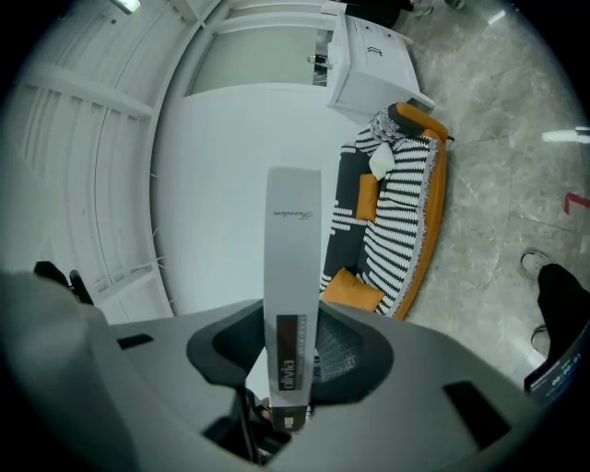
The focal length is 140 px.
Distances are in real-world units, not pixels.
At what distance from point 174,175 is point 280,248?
1.847 m

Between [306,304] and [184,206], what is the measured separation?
1.739 metres

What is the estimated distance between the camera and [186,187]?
4.069 ft

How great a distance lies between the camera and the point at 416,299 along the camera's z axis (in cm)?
79.7

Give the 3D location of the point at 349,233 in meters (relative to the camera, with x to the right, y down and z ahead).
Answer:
(0.503, 0.013, 1.210)

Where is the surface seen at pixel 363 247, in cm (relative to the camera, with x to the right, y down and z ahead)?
(62.2, 13.7, 116.9)

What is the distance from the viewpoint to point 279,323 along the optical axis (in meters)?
0.084

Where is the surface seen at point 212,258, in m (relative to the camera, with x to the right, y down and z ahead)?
(-0.918, 0.296, 1.423)

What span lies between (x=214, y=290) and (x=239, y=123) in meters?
1.887

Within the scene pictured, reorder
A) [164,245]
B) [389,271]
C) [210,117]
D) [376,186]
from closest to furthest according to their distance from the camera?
[389,271]
[376,186]
[210,117]
[164,245]

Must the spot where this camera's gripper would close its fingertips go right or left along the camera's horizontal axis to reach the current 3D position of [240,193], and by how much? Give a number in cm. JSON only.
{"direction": "left", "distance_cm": 50.8}

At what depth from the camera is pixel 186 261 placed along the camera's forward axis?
4.760 ft

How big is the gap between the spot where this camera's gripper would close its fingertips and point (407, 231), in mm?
857

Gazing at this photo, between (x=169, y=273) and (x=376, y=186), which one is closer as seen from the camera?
(x=376, y=186)

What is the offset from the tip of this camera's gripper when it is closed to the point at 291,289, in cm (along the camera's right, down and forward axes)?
(0.5, -1.6, -2.1)

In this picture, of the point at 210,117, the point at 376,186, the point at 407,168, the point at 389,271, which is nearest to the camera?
the point at 407,168

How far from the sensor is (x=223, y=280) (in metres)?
1.484

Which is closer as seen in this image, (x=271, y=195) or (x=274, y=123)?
(x=271, y=195)

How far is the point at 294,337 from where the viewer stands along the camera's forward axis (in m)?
0.084

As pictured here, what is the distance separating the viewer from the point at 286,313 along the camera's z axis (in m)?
0.085

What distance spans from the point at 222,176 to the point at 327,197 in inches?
40.55

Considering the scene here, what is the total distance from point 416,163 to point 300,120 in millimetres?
1027

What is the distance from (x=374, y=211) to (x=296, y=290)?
1103 mm

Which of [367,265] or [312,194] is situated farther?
[367,265]

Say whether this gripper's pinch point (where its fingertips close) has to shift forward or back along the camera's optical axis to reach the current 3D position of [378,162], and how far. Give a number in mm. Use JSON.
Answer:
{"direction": "forward", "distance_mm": 712}

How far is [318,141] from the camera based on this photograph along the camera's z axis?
44.41 inches

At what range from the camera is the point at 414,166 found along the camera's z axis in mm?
594
